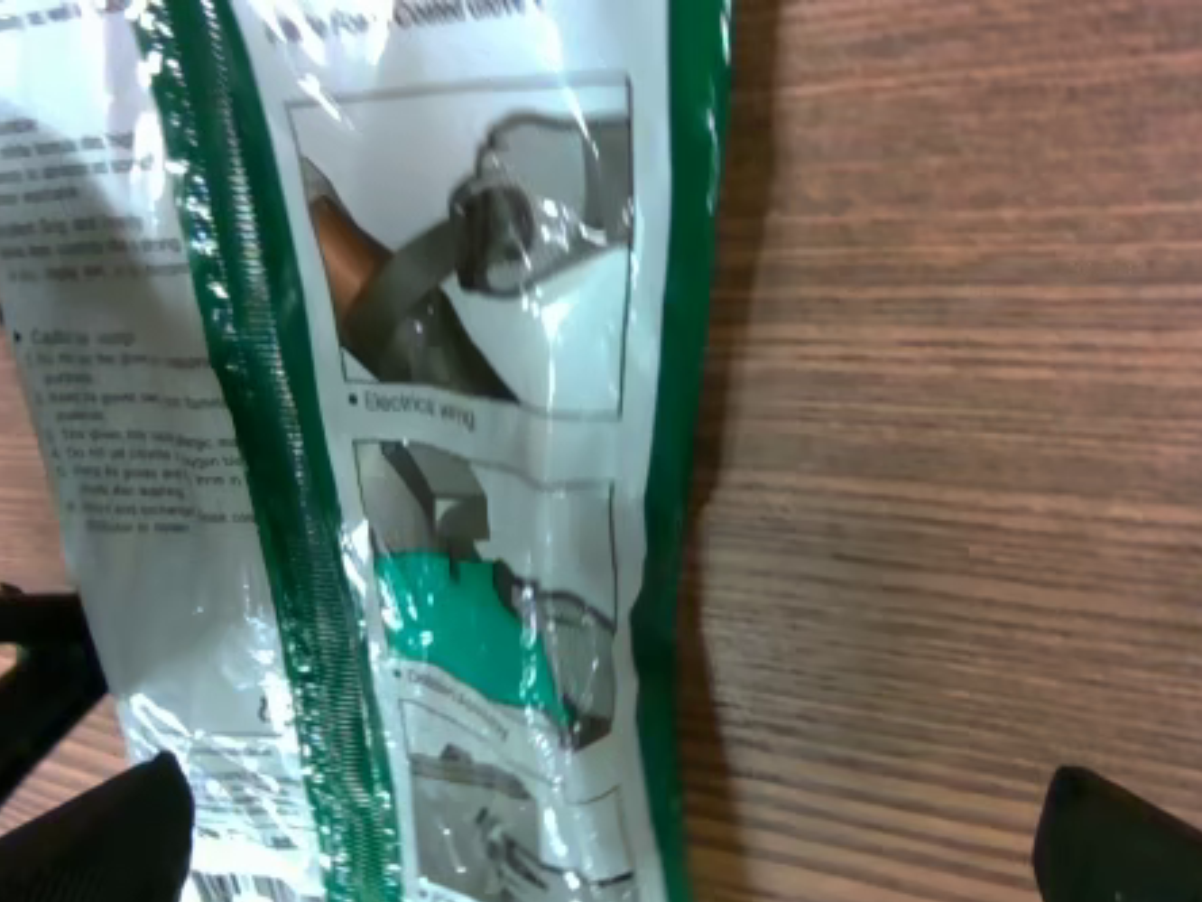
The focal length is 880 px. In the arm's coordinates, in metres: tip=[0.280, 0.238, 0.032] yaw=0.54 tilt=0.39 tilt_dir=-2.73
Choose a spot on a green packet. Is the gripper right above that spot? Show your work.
Green packet: at (445, 153)
Where the gripper would land: (723, 620)
Error right in the picture: about -0.030 m
Error up in the picture: about 0.066 m
Picture right, in the arm's axes = (cos(yaw), sin(yaw)) = (cos(0.54), sin(0.54)) = (0.858, 0.514)
Picture up, in the arm's axes = (-sin(yaw), cos(yaw)) = (-0.514, 0.858)
Move = error right * picture right + error up * picture up = -0.030 * (0.858, 0.514) + 0.066 * (-0.514, 0.858) = (-0.060, 0.041) m
Goal = tip + move = (0.280, 0.238) + (-0.060, 0.041) = (0.220, 0.279) m
Distance to move = sqrt((-0.060)^2 + 0.041^2) = 0.073 m
Lined up (within 0.02 m)? 0.073 >= 0.02, so no
